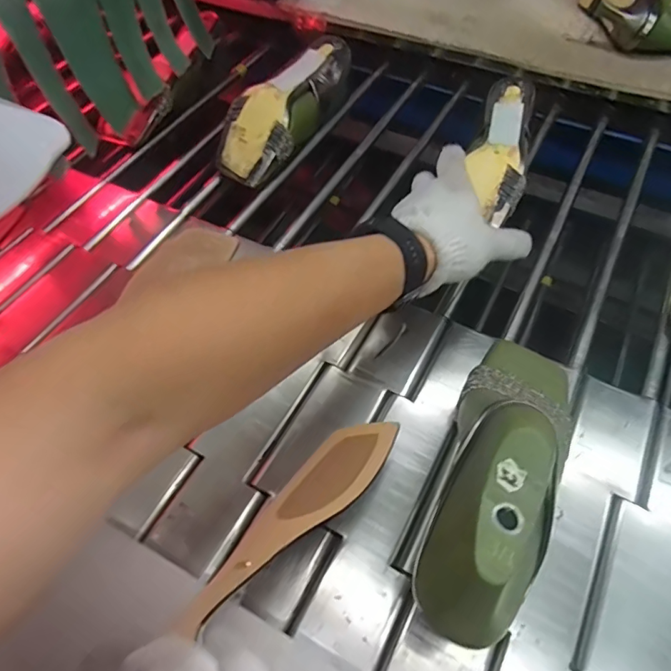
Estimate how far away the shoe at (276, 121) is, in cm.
60.2
